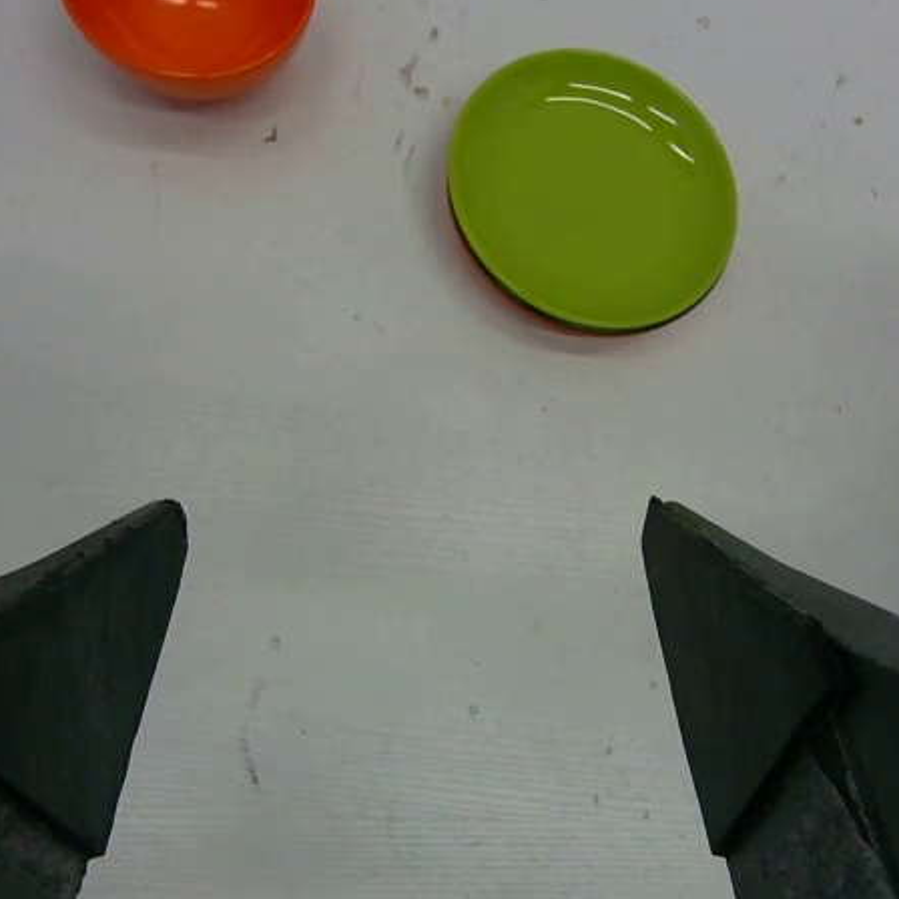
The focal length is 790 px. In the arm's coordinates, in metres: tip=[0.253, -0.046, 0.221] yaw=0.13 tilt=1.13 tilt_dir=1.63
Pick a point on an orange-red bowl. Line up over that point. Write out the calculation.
Orange-red bowl: pixel (199, 15)
Going straight down, the gripper lands at: (350, 610)
Offset right in the image ≈ -0.086 m
Offset up in the image ≈ 0.282 m
Image right, in the arm's axes = (cos(yaw), sin(yaw)) = (cos(0.13), sin(0.13)) = (0.992, 0.130)
Image up, in the arm's axes = (-sin(yaw), cos(yaw)) = (-0.130, 0.992)
Move = offset right * image right + offset up * image up = -0.086 * (0.992, 0.130) + 0.282 * (-0.130, 0.992) = (-0.122, 0.269) m
Target = tip + move = (0.253, -0.046) + (-0.122, 0.269) = (0.131, 0.223) m
Length of the move = sqrt((-0.122)^2 + 0.269^2) = 0.295 m
Lined up already (within 0.02 m)? 0.295 >= 0.02, so no
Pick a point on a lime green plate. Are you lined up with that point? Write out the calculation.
Lime green plate: pixel (590, 185)
Going straight down, the gripper lands at: (350, 610)
Offset right in the image ≈ 0.115 m
Offset up in the image ≈ 0.214 m
Image right, in the arm's axes = (cos(yaw), sin(yaw)) = (cos(0.13), sin(0.13)) = (0.992, 0.130)
Image up, in the arm's axes = (-sin(yaw), cos(yaw)) = (-0.130, 0.992)
Move = offset right * image right + offset up * image up = 0.115 * (0.992, 0.130) + 0.214 * (-0.130, 0.992) = (0.086, 0.227) m
Target = tip + move = (0.253, -0.046) + (0.086, 0.227) = (0.339, 0.181) m
Length of the move = sqrt(0.086^2 + 0.227^2) = 0.243 m
Lined up (within 0.02 m)? 0.243 >= 0.02, so no
